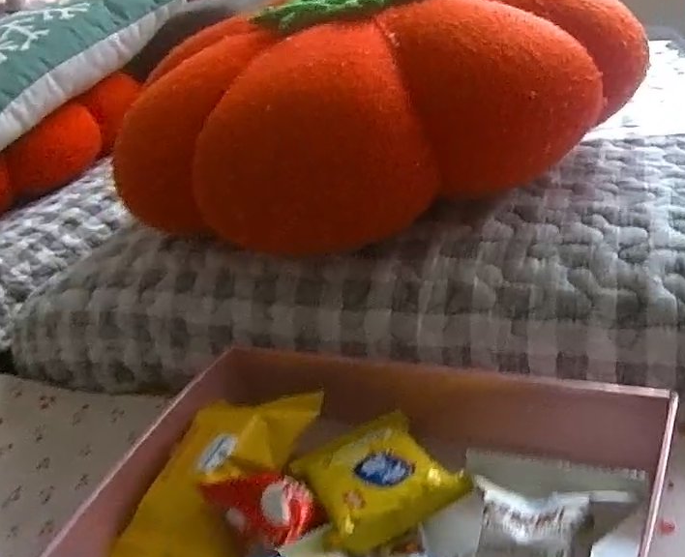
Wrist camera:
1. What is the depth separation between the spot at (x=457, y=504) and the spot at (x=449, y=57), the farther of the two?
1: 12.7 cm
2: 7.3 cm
2: 7.3 cm
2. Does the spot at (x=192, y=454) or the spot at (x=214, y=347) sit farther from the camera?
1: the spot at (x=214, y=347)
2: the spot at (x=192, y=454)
1: the spot at (x=214, y=347)
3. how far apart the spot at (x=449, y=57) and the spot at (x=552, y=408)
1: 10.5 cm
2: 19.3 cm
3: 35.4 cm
2: 19.3 cm
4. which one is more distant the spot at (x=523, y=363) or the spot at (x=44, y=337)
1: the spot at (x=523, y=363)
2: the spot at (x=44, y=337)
2: the spot at (x=44, y=337)
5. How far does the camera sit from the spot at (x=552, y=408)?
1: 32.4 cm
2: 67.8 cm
1: 32.4 cm
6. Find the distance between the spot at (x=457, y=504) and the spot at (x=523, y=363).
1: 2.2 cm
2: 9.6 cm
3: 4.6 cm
2: 9.6 cm
